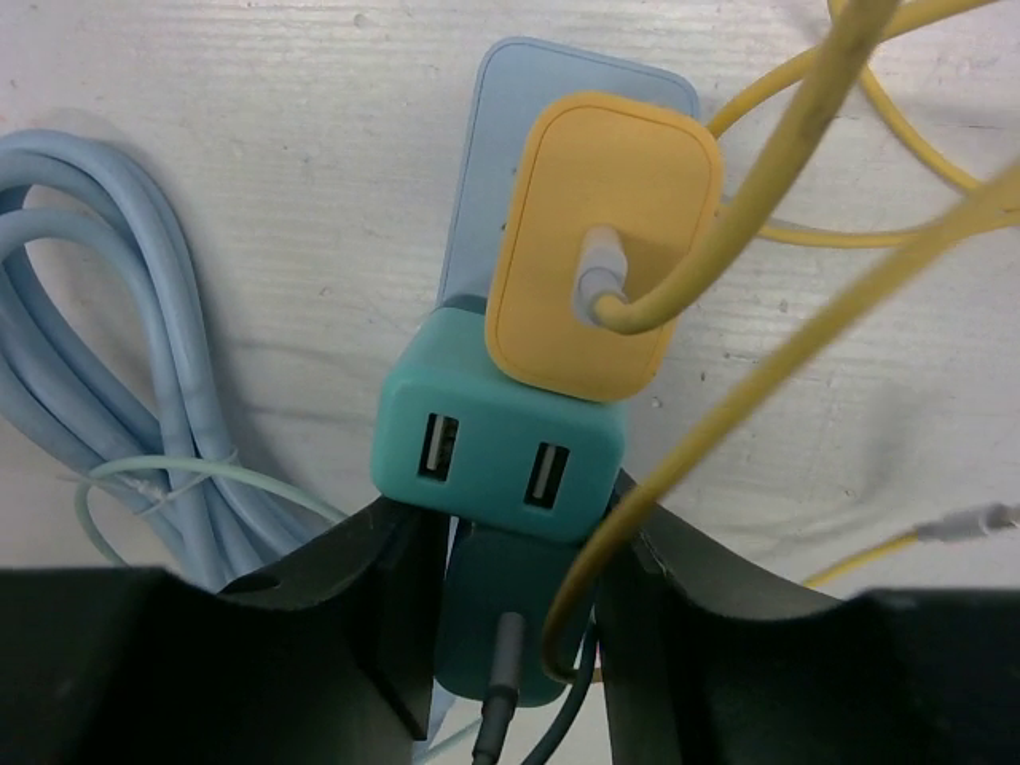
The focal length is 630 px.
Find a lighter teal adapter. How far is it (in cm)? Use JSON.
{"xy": [472, 445], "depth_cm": 10.1}
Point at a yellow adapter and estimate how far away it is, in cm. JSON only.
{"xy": [617, 168], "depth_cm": 8.4}
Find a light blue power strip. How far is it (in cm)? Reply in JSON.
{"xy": [526, 75], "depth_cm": 11.9}
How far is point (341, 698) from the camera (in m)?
0.063
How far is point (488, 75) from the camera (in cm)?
12.0
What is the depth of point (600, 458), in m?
0.099
